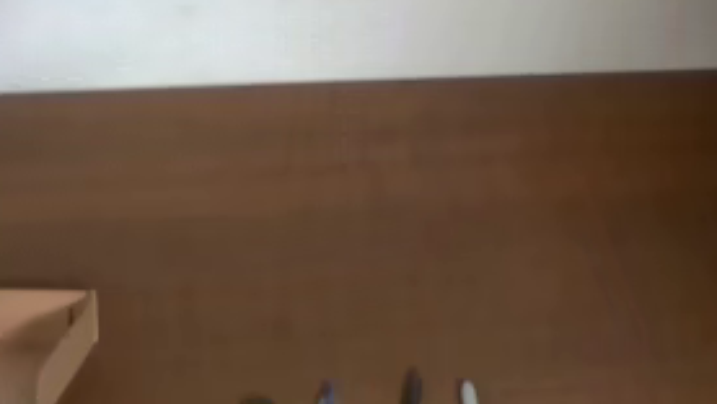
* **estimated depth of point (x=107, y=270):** 715 mm
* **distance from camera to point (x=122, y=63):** 803 mm
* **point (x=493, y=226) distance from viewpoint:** 749 mm
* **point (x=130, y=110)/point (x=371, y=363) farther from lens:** Point (x=130, y=110)
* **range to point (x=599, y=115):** 829 mm
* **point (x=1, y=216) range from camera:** 742 mm
